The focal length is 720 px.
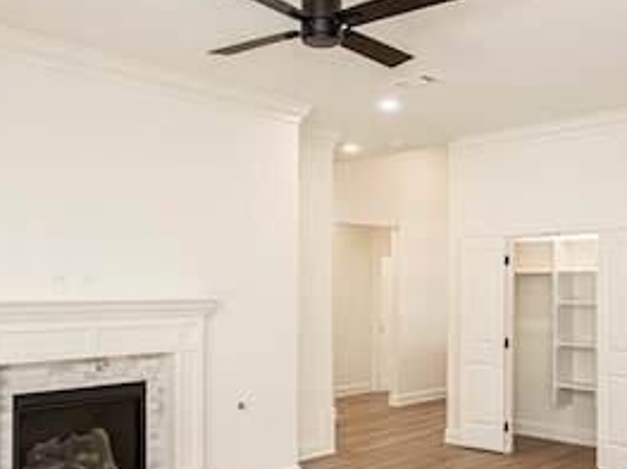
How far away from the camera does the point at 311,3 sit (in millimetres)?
3187

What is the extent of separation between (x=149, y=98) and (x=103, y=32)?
0.72 metres

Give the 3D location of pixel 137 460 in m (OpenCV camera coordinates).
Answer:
(-1.16, 1.50, 4.64)

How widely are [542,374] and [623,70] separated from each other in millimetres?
3661

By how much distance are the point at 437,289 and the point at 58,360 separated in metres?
6.67

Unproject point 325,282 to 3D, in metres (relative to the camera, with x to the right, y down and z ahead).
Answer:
(0.12, 0.46, 6.55)

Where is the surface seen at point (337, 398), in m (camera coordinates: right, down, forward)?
(0.33, 2.27, 9.63)

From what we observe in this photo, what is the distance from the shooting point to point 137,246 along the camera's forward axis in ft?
15.8

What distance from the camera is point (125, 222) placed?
478 centimetres

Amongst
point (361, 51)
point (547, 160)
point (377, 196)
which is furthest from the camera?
point (377, 196)

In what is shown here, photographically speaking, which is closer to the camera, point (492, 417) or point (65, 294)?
point (65, 294)

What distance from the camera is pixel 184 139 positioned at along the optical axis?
5.12 metres

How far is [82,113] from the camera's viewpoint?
15.1 feet

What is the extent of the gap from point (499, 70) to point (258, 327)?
2.54m

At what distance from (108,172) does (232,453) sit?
2.20 m

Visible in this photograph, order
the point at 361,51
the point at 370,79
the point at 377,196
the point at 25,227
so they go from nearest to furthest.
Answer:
1. the point at 361,51
2. the point at 25,227
3. the point at 370,79
4. the point at 377,196

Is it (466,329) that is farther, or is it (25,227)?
(466,329)

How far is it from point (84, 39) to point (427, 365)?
6.86 metres

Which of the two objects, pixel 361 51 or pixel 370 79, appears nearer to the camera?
pixel 361 51

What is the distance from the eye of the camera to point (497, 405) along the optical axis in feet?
21.8

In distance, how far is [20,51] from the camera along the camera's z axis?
4.31m

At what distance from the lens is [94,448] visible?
4.56 m

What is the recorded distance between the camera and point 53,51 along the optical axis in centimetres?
443
